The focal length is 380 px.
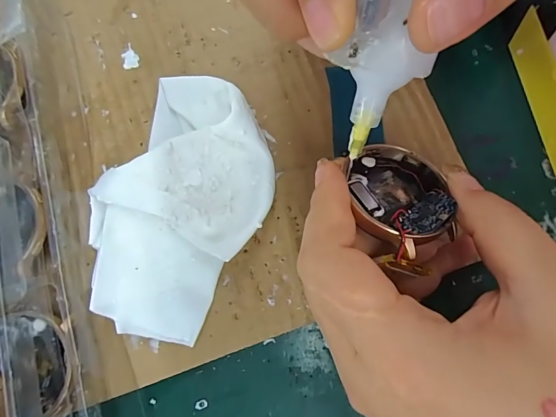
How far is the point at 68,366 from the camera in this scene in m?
0.15

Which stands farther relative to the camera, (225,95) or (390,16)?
(225,95)

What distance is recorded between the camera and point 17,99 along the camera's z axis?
171 mm

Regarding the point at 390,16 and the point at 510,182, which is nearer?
the point at 390,16

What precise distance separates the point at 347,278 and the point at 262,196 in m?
0.07

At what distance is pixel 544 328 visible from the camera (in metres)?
0.11

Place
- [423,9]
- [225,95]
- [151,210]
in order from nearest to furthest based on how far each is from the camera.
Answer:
[423,9] → [151,210] → [225,95]

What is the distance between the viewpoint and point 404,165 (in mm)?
156

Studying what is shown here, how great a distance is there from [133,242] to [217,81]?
83 mm

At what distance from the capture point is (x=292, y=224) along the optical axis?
0.557 feet

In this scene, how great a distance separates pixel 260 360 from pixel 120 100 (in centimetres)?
13.9

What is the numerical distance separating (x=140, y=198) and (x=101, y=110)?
59 millimetres

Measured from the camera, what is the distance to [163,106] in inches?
7.02

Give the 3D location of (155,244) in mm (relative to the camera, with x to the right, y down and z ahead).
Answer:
(-53, 15, 162)

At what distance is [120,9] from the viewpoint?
0.636 feet

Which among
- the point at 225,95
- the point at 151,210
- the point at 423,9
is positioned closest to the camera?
the point at 423,9

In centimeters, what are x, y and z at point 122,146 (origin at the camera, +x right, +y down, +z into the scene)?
(-7.4, -2.9, 17.9)

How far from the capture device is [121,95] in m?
0.18

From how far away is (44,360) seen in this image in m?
0.16

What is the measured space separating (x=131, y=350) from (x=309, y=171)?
110 millimetres

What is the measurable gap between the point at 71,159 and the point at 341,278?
142 millimetres

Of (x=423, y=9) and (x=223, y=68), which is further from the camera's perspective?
(x=223, y=68)

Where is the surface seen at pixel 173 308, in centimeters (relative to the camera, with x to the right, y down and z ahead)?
(-4.4, 4.2, 15.9)
